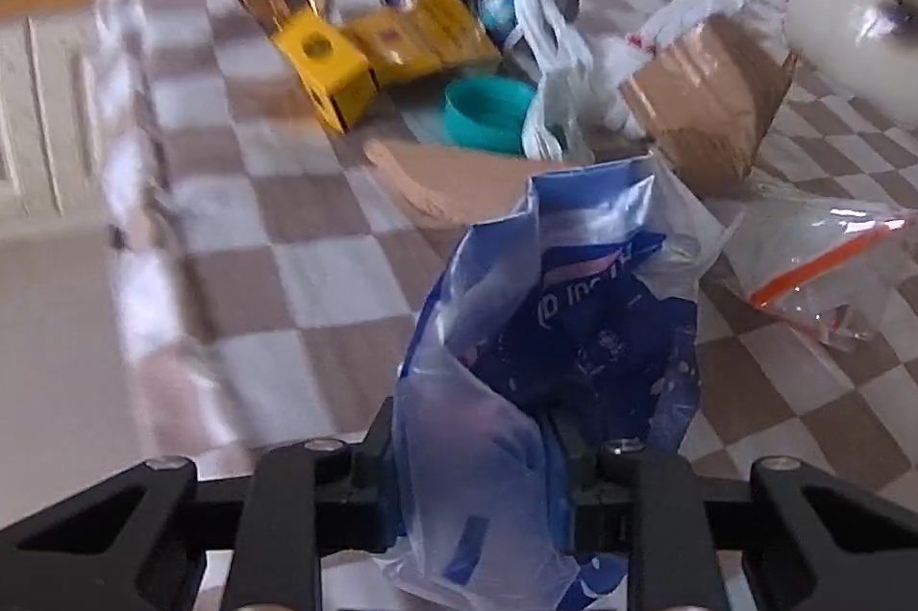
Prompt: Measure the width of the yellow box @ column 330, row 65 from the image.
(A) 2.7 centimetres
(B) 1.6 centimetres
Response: (A) 2.7 centimetres

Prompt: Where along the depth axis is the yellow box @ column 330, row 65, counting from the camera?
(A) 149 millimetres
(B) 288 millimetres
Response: (B) 288 millimetres

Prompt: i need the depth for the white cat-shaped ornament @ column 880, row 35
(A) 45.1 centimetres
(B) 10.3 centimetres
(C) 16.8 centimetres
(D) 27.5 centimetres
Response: (A) 45.1 centimetres

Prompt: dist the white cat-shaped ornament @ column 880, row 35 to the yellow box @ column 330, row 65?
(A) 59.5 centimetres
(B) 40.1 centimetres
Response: (B) 40.1 centimetres

